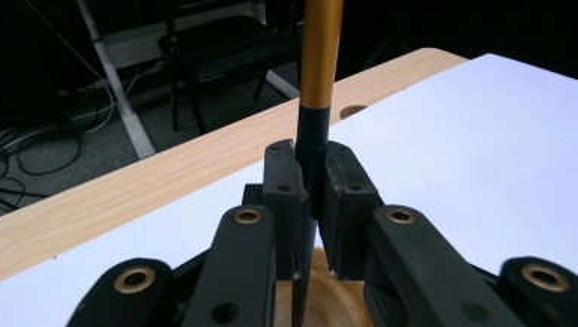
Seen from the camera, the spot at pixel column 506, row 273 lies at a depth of six centimetres.
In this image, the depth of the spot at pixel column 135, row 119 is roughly one hundred forty-eight centimetres.
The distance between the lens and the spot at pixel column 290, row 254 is eight centimetres.
